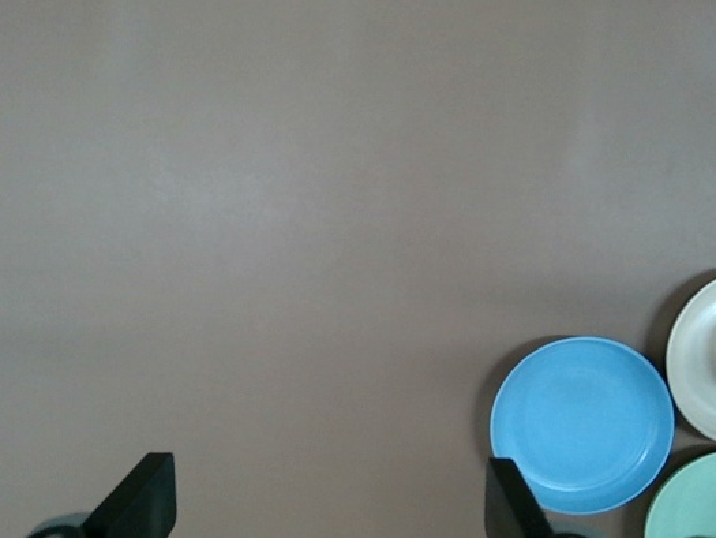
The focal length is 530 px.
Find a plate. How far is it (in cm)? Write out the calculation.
Position in the image: (583, 417)
Opposite edges: (524, 358), (645, 487)
Size in the image = sqrt((645 - 524)^2 + (487 - 358)^2) = 177 px
Physical size ≈ 19.7 cm
Depth = focal length * physical size / size in the image = 530 * 19.7 / 177 = 59.0 cm
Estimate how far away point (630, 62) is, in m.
0.568
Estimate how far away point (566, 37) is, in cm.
56.9
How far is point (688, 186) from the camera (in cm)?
57.4
